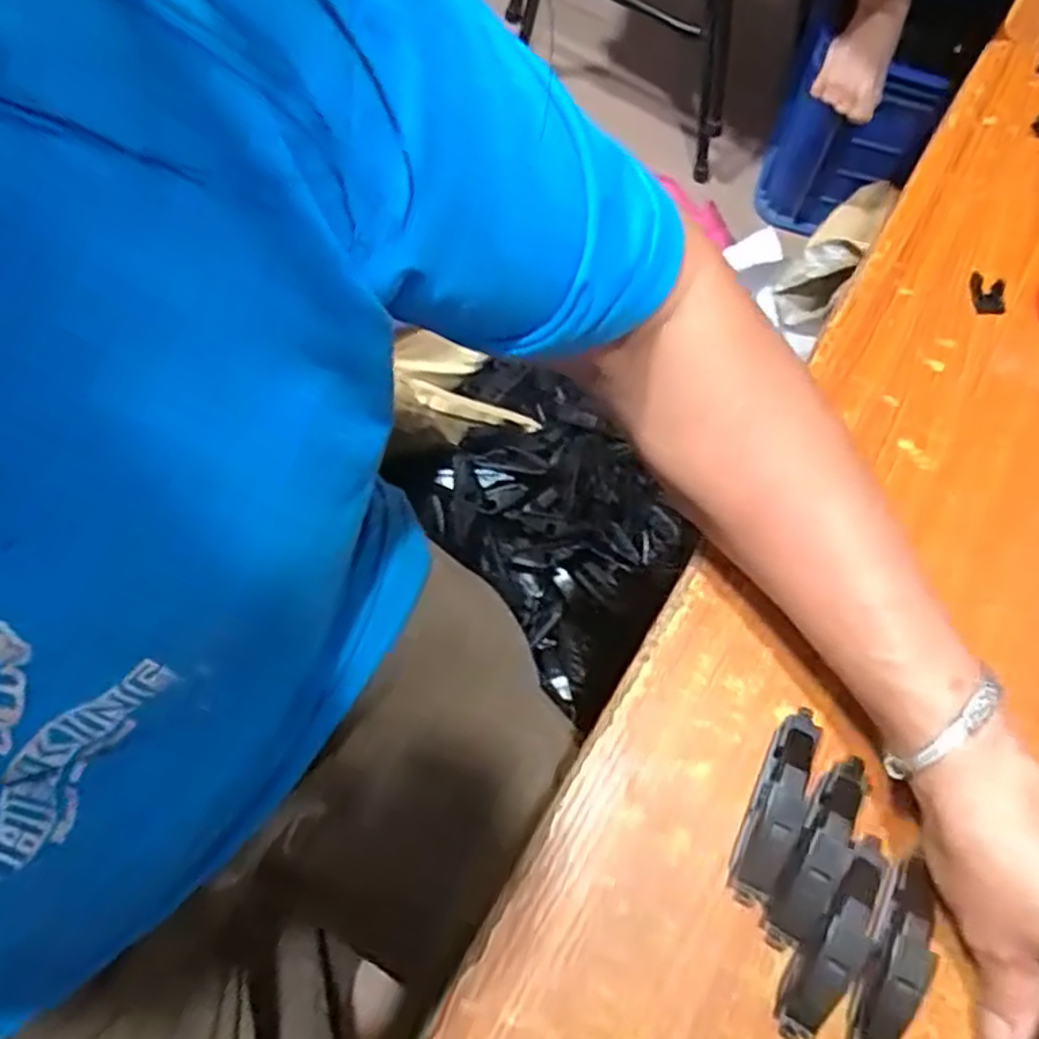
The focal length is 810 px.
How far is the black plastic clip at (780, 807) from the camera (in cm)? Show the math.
Endpoints: (809, 714), (746, 902)
Actual span ≈ 8.4 cm
Span in pixels = √((809 − 746)² + (902 − 714)²) = 198 px
Distance = focal length × actual span ÷ span in pixels = 810 × 8.4 ÷ 198 = 34.4 cm
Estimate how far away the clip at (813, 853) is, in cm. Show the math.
Endpoints: (861, 762), (781, 943)
Actual span ≈ 8.3 cm
Span in pixels = √((861 − 781)² + (943 − 762)²) = 198 px
Distance = focal length × actual span ÷ span in pixels = 810 × 8.3 ÷ 198 = 34.0 cm
